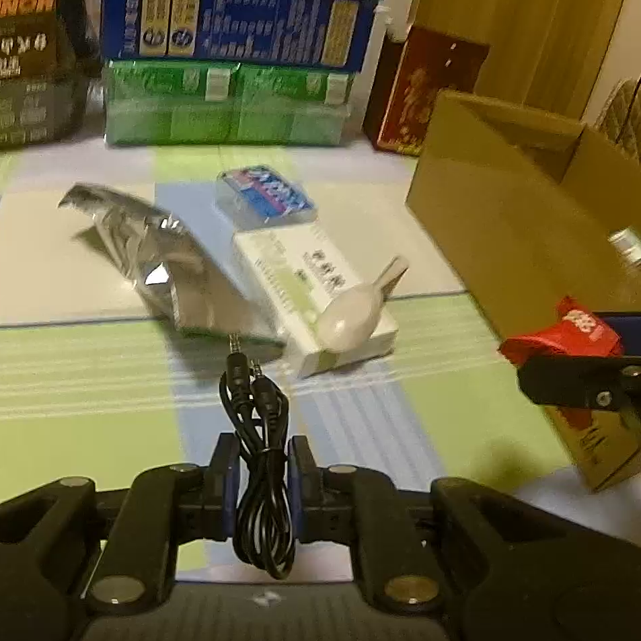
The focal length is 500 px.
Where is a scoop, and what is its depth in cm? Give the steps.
Location: (348, 319)
Opposite edges: (348, 289), (379, 317)
Span in pixels = √((379 - 348)² + (317 - 289)²) = 42 px
Real span ≈ 2.8 cm
Distance from the camera = focal length × real span / span in pixels = 500 × 2.8 / 42 = 33.3 cm
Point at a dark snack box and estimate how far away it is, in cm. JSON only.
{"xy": [8, 64], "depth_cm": 39.1}
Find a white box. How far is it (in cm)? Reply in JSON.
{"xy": [296, 271], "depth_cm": 34.8}
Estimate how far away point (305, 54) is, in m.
0.47
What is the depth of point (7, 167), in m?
0.44
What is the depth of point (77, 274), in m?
0.35
